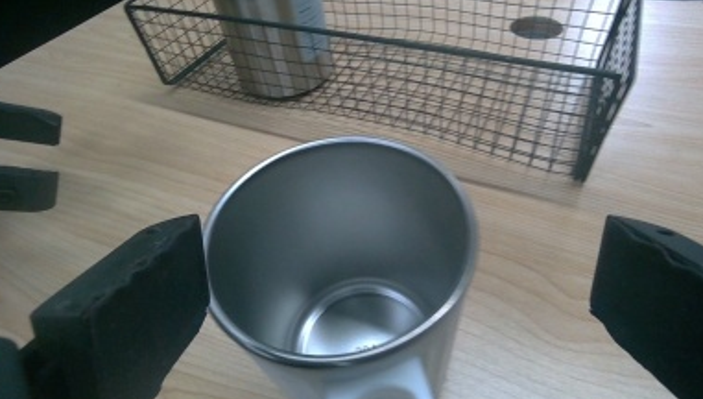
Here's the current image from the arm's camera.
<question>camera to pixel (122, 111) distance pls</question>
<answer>It's roughly 379 millimeters from the lens.</answer>
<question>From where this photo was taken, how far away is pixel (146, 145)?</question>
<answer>The depth is 339 millimeters.</answer>
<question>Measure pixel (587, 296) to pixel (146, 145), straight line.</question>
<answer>I get 337 millimeters.</answer>
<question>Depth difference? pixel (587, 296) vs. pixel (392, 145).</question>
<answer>That's about 56 millimeters.</answer>
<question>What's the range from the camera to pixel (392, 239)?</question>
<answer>Somewhere near 179 millimeters.</answer>
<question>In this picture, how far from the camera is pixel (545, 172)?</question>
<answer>Depth: 264 millimeters.</answer>
